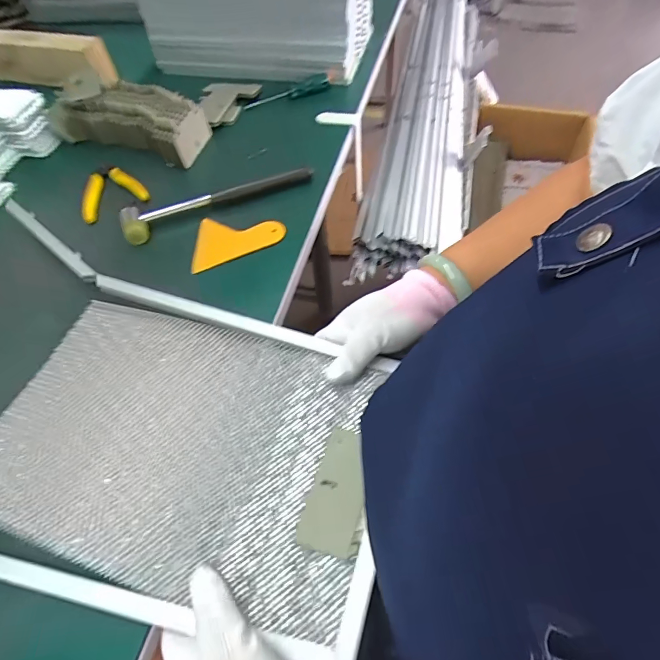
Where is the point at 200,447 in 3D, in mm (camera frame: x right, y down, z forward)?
(-111, 101, 346)

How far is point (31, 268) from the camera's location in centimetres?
45.7

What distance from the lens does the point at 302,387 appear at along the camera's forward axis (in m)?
0.349

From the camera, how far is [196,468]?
337mm

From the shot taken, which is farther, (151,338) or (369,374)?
(151,338)

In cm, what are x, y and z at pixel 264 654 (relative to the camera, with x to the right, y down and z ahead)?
(-3.5, 17.3, 21.5)

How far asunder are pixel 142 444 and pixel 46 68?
71.5 cm

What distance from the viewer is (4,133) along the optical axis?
561 millimetres

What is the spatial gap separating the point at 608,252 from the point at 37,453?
417 mm

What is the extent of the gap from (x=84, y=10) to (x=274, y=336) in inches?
41.46

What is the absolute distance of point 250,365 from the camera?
0.365 m

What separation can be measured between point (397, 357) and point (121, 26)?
106.4cm

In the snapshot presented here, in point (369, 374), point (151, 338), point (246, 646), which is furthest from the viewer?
point (151, 338)

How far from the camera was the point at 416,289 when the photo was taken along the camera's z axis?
1.094ft

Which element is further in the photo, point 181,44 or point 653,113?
point 181,44

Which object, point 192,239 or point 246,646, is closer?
point 246,646

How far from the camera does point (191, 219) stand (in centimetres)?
50.6

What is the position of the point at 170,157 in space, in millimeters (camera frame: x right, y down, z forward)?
(-219, -237, 554)

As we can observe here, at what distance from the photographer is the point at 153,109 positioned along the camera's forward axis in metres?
0.542

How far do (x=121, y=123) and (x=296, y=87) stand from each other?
26.7 centimetres

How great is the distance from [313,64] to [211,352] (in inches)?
19.82

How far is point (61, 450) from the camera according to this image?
33.7 cm

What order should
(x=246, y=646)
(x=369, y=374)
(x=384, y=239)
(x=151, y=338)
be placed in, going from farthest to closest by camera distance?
(x=384, y=239)
(x=151, y=338)
(x=369, y=374)
(x=246, y=646)
